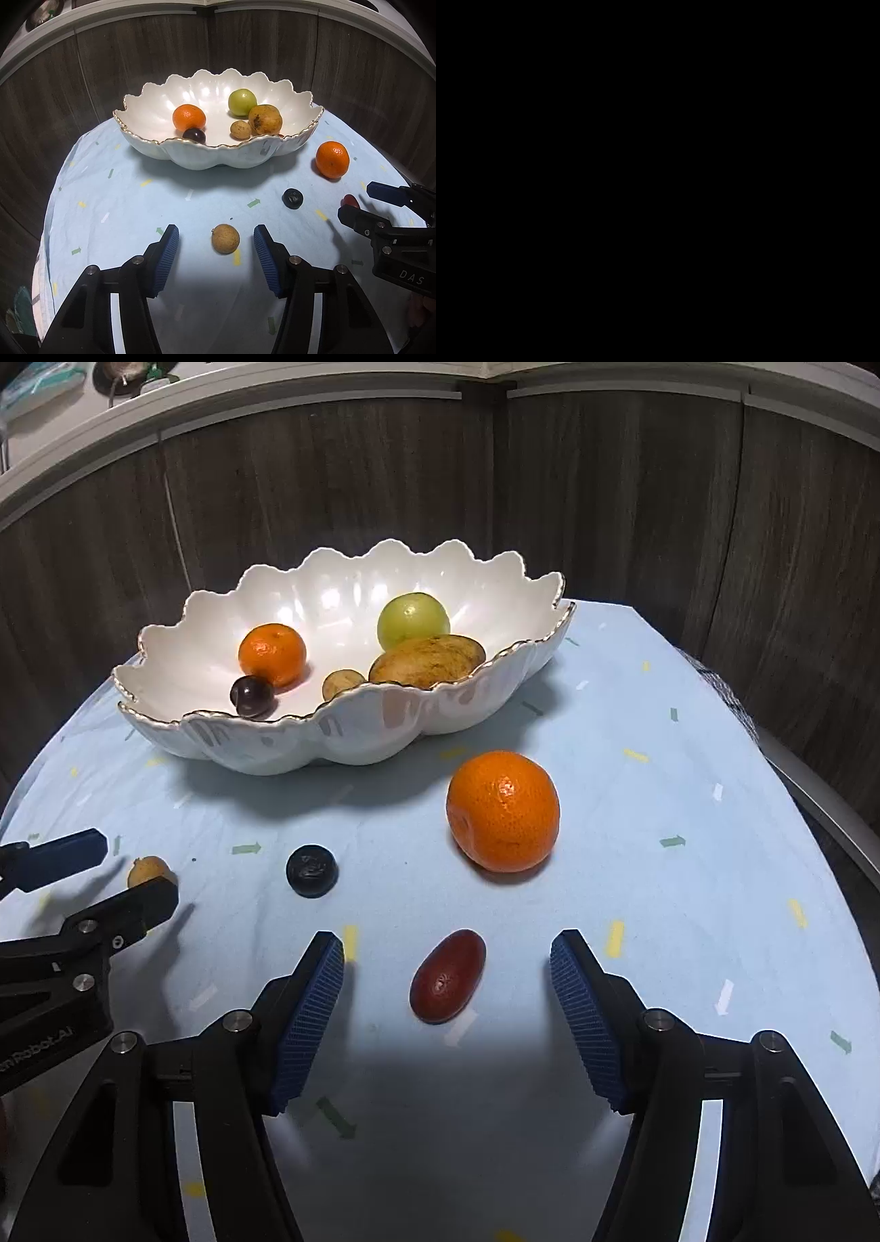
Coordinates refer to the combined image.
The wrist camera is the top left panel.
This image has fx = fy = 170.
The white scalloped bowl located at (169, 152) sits 12.7 cm from the camera.
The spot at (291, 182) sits 17.2 cm from the camera.
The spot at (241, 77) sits 28.6 cm from the camera.
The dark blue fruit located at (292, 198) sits 14.7 cm from the camera.
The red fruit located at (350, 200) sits 13.4 cm from the camera.
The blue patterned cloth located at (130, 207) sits 15.7 cm from the camera.
